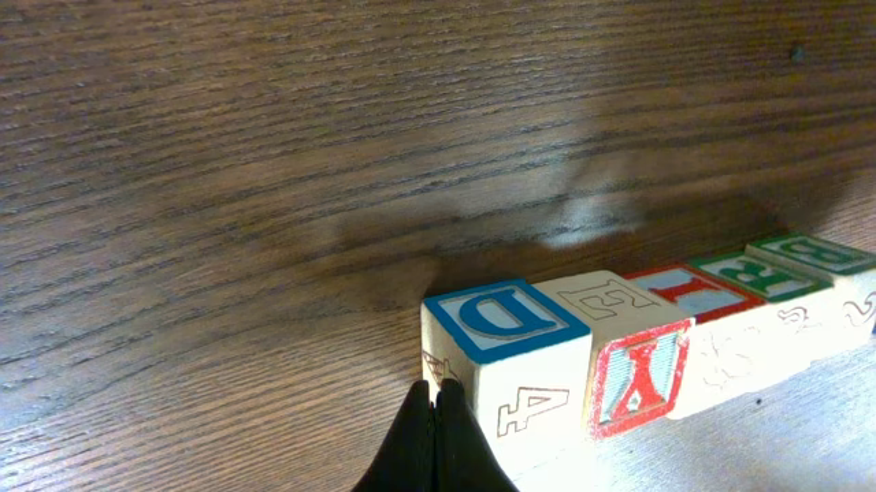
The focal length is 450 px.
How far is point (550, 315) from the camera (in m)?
0.101
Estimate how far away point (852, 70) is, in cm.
14.6
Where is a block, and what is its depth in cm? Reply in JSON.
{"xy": [639, 325], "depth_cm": 10.2}
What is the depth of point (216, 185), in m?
0.085
